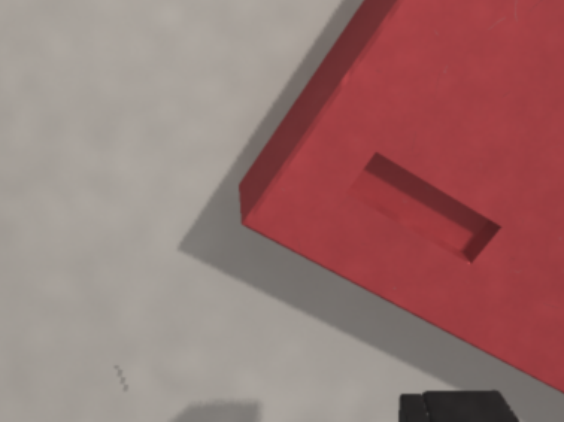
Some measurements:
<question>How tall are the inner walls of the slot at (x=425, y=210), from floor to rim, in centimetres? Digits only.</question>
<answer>0.3</answer>
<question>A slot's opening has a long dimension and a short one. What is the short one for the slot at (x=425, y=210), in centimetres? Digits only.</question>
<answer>0.6</answer>
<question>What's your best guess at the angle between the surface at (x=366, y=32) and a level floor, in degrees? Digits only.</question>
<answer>89</answer>
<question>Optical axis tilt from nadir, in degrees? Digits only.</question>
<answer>28</answer>
